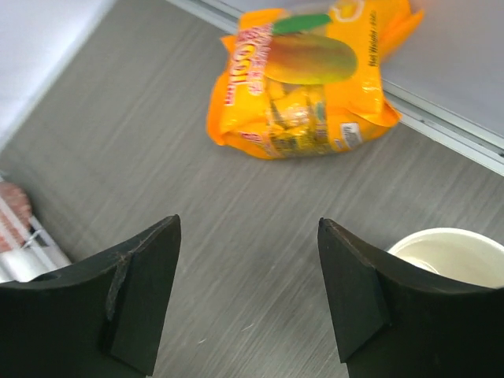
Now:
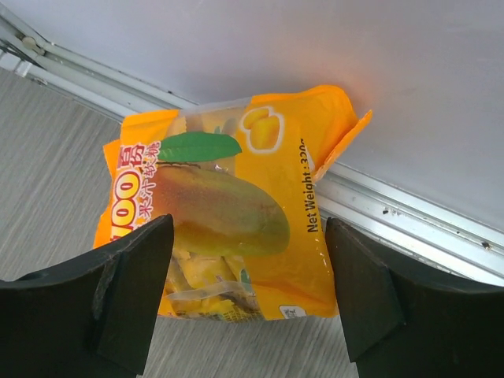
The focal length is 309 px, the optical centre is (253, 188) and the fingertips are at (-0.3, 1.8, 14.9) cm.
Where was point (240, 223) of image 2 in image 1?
[325, 62]
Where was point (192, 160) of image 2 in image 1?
[297, 30]
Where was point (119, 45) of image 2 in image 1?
out of view
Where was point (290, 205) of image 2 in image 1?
[360, 49]
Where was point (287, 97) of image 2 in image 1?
out of view
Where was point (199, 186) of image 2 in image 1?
[300, 44]
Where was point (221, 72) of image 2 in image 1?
out of view
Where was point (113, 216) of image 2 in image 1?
[231, 71]
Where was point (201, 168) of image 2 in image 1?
[303, 34]
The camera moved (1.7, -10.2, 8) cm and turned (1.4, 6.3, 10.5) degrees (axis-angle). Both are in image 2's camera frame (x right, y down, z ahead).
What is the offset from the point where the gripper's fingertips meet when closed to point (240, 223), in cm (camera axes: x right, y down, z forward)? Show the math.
Match in image 1: (325, 62)
Lens distortion: small
Without the rotation = (325, 62) rotated by (-1.4, -6.3, -10.5) degrees = (267, 65)
Parallax in y = 65 - 223 = -158 px
Pixels from centre = 65 - 188 = -123 px
Depth = (focal length × move down - pixels from centre × move ahead) / parallax = (309 × (-10.2) - (-123) × 8) / (-158) = (-3151.8 - (-984)) / (-158) = -2167.8 / (-158) = 13.7 cm
Right of the camera = (x - centre x) × depth / focal length = (240 - 253) × 13.7 / 309 = -0.6 cm
Down from the camera = (y - centre y) × depth / focal length = (223 - 188) × 13.7 / 309 = 1.6 cm
From the fingertips = (right, down, depth) - fingertips = (-0.6, 1.6, 13.7) - (-0.3, 1.8, 14.9) = (-0.3, -0.2, -1.2) cm
If I closed now, would that point be between the fingertips? maybe
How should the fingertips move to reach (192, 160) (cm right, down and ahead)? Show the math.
Match in image 1: (297, 30)
Lens distortion: small
Without the rotation = (297, 30) rotated by (-1.4, -6.3, -10.5) degrees = (234, 38)
Parallax in y = 38 - 160 = -122 px
Pixels from centre = 38 - 188 = -150 px
Depth = (focal length × move down - pixels from centre × move ahead) / parallax = (309 × (-10.2) - (-150) × 8) / (-122) = (-3151.8 - (-1200)) / (-122) = -1951.8 / (-122) = 16.0 cm
Right of the camera = (x - centre x) × depth / focal length = (192 - 253) × 16.0 / 309 = -3.2 cm
Down from the camera = (y - centre y) × depth / focal length = (160 - 188) × 16.0 / 309 = -1.4 cm
From the fingertips = (right, down, depth) - fingertips = (-3.2, -1.4, 16.0) - (-0.3, 1.8, 14.9) = (-2.9, -3.2, 1.1) cm
If I closed now, would that point be between the fingertips? no
